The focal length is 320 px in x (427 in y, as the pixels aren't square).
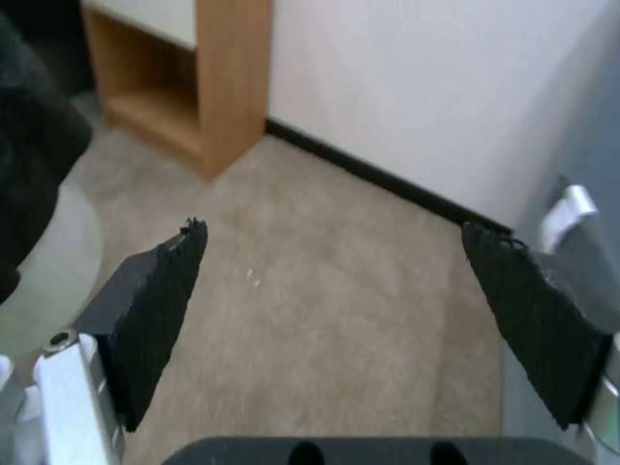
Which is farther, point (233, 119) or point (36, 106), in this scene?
point (233, 119)

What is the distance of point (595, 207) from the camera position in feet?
1.580

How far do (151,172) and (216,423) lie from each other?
596 mm

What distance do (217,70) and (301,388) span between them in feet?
2.037

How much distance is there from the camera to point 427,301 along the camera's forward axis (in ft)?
2.457

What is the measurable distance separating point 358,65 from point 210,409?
2.521 feet

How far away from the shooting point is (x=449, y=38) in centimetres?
78.5

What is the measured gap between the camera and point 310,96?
101.2cm

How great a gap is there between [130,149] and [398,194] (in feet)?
2.713

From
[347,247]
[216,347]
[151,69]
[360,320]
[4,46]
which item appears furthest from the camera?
[151,69]

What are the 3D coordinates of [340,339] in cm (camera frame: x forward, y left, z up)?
(63.9, -6.0, -16.4)

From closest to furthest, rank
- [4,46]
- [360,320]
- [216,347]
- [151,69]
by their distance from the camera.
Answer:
[4,46]
[216,347]
[360,320]
[151,69]

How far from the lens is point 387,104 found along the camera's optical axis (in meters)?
0.919

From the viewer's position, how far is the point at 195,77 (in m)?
1.139

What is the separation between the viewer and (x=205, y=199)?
2.766 feet

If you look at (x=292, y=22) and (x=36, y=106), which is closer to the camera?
(x=36, y=106)

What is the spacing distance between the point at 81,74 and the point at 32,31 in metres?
0.260

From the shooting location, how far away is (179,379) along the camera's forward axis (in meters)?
0.533

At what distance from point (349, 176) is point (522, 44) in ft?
1.702

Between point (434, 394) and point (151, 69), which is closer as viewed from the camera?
point (434, 394)

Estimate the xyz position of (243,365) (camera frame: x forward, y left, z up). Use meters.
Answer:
(0.569, 0.123, -0.182)

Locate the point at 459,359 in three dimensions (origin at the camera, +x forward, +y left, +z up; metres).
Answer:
(0.658, -0.314, -0.201)

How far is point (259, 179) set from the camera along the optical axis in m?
0.946
